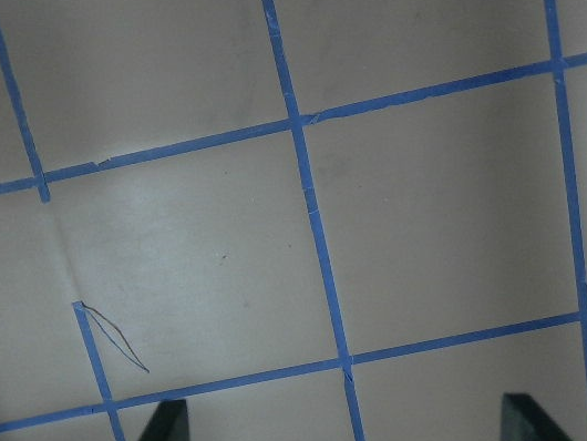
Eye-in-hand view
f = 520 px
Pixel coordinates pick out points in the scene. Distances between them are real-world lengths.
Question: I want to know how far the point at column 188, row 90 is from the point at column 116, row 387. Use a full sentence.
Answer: The distance separating the point at column 188, row 90 and the point at column 116, row 387 is roughly 12.0 inches.

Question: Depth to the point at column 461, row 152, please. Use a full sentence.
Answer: The estimated depth of the point at column 461, row 152 from the camera is 18.5 inches.

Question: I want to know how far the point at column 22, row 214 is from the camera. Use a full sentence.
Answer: The point at column 22, row 214 lies at roughly 19.5 inches from the camera.

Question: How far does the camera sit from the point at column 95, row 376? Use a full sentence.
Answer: Relative to the camera, the point at column 95, row 376 sits at a depth of 20.7 inches.

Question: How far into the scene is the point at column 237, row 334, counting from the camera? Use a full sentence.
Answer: The point at column 237, row 334 is at a depth of 20.2 inches.

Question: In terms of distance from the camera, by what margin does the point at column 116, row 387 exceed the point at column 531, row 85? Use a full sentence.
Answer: The distance from the camera to the point at column 116, row 387 exceeds that to the point at column 531, row 85 by 2.8 inches.

